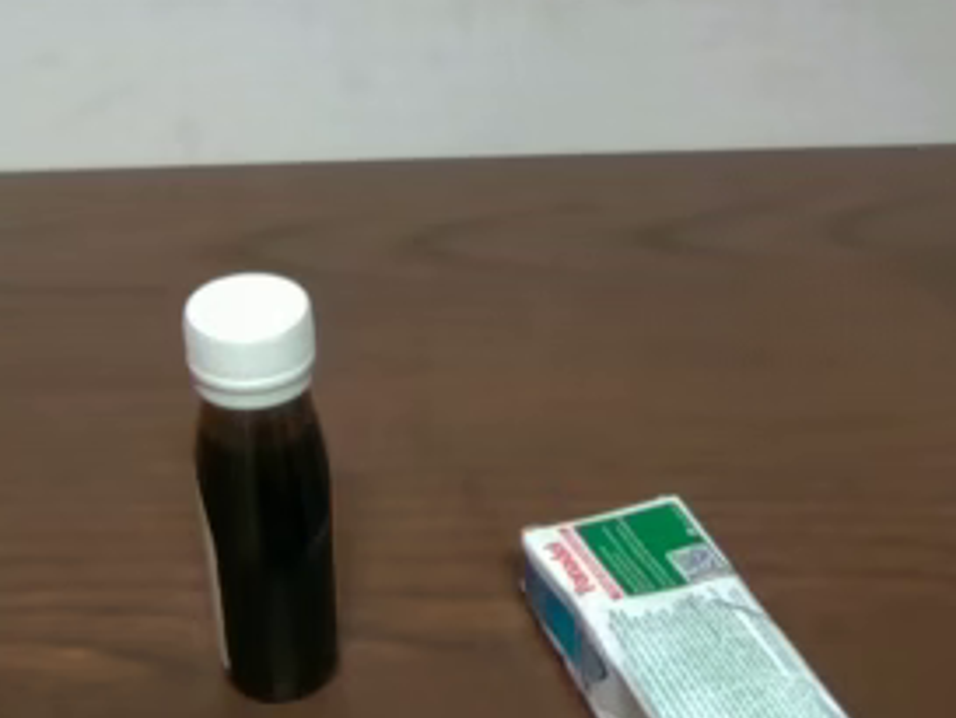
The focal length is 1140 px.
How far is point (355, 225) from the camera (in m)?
0.548
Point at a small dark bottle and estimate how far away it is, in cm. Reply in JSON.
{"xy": [246, 320], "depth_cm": 25.8}
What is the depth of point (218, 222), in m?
0.550
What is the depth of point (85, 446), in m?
0.401
